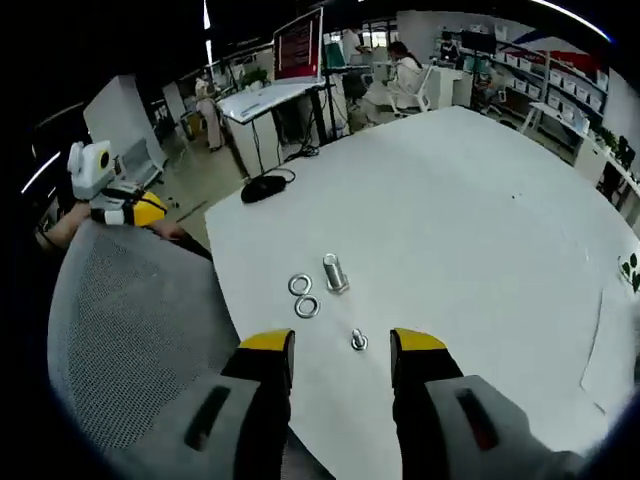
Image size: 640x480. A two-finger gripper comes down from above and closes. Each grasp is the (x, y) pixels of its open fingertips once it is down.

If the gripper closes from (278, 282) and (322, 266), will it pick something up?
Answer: No

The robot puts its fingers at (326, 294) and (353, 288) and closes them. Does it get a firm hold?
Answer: No

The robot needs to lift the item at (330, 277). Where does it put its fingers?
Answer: [[324, 286], [344, 261]]

